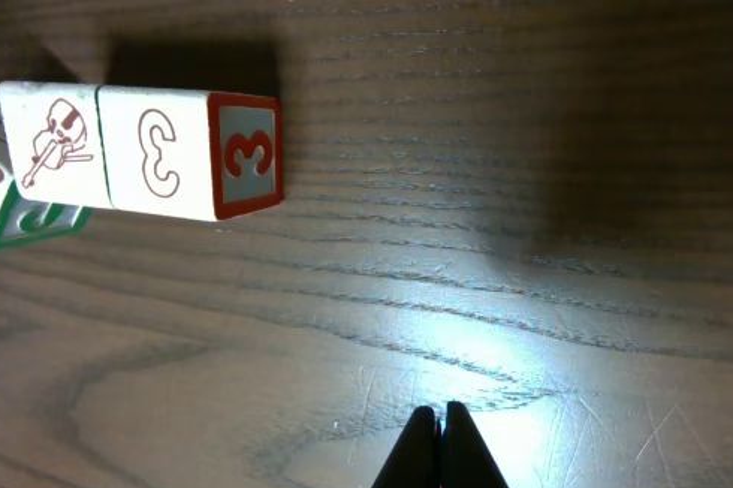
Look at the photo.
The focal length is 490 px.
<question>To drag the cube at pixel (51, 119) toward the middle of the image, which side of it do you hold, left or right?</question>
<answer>right</answer>
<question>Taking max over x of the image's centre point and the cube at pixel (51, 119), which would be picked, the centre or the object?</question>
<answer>the centre</answer>
